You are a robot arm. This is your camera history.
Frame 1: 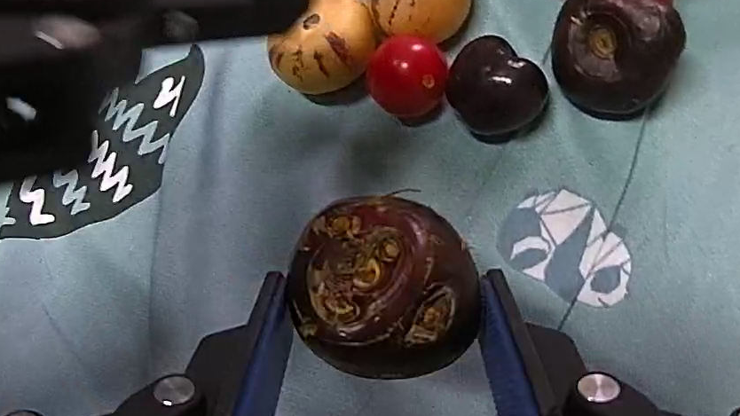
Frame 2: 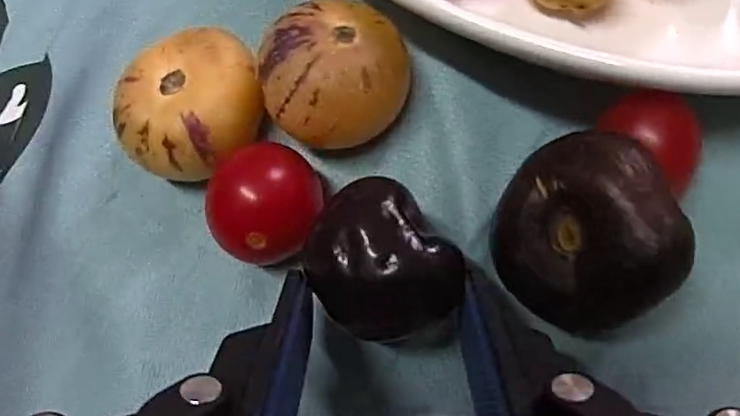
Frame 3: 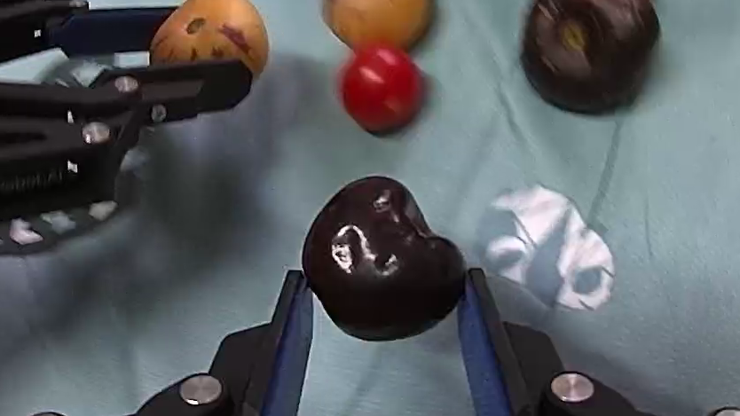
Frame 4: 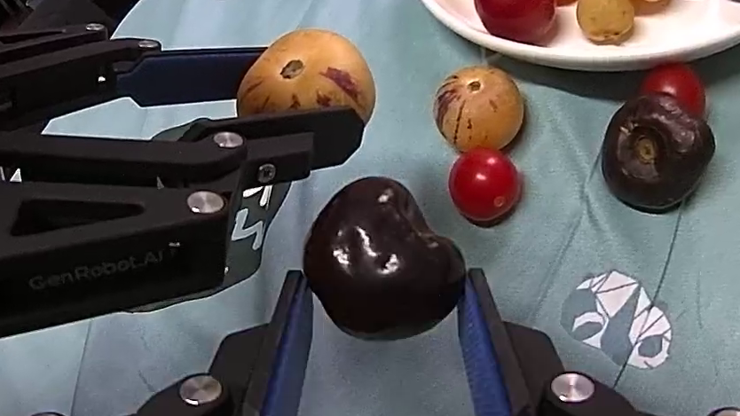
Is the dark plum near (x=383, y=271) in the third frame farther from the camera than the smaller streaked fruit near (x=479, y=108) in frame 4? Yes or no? No
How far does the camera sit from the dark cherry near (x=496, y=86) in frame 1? Around 17.6cm
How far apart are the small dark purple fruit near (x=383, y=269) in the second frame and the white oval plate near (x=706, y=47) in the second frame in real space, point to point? Around 11.5cm
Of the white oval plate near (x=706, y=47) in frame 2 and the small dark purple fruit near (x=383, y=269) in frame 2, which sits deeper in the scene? The white oval plate
